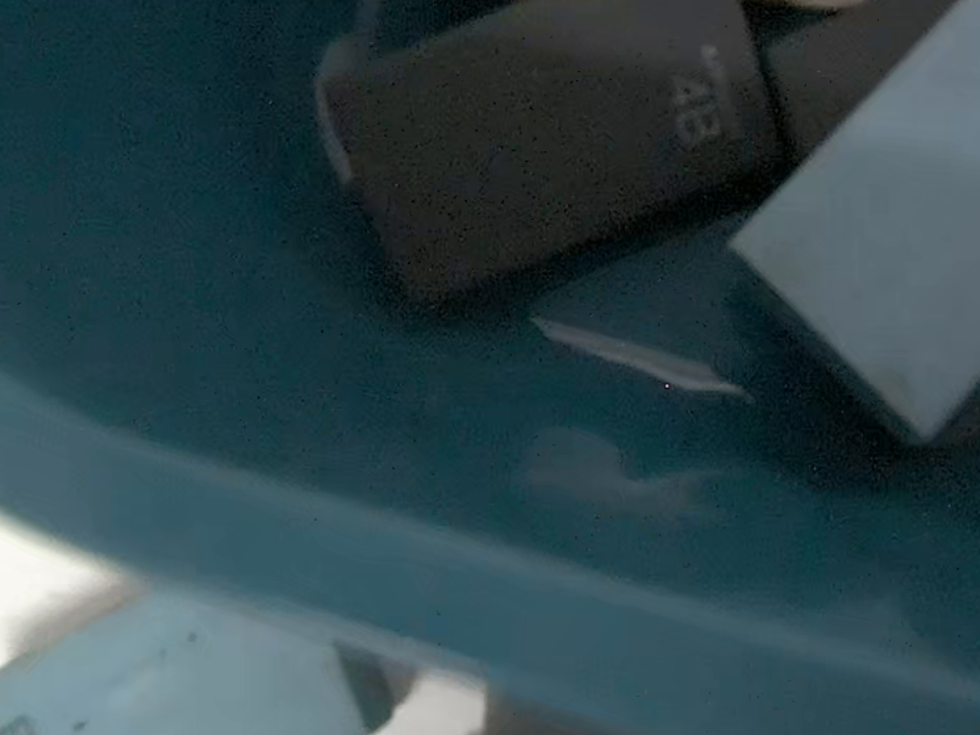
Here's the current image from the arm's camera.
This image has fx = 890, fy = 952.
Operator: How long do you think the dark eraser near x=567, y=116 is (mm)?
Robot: 43 mm
